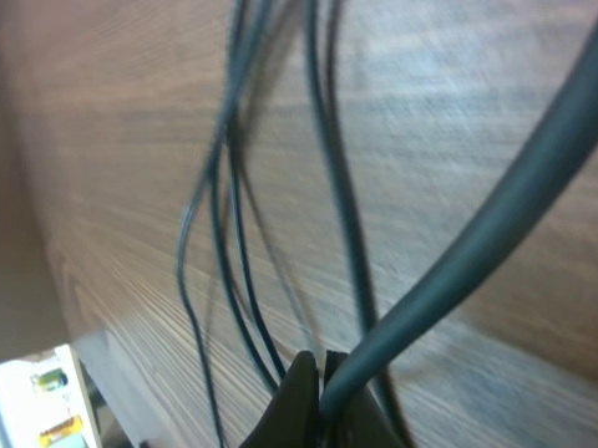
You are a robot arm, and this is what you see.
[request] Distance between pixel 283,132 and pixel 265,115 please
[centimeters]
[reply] 1.1 cm.
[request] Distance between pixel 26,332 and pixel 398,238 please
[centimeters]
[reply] 82.0 cm.
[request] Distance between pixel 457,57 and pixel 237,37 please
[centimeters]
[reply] 8.7 cm.
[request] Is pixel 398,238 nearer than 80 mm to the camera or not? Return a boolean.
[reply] False
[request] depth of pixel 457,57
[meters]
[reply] 0.085 m.
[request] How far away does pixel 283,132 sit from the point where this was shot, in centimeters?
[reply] 13.8 cm.
